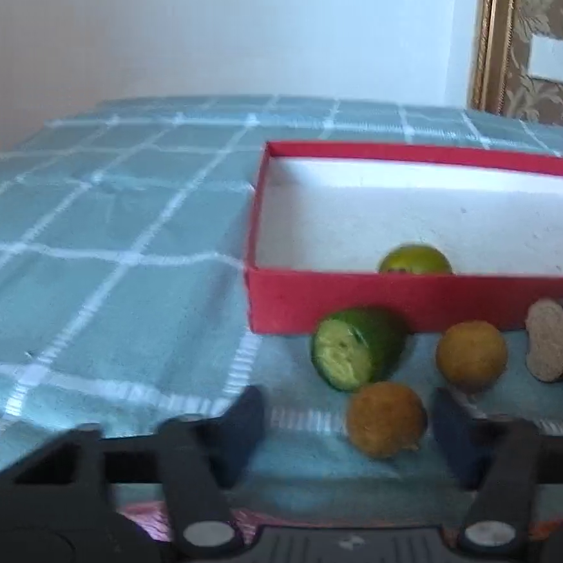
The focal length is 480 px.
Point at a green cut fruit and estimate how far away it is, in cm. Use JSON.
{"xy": [357, 344], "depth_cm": 17.4}
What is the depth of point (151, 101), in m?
0.64
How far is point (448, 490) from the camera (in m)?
0.15
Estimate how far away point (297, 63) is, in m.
0.84
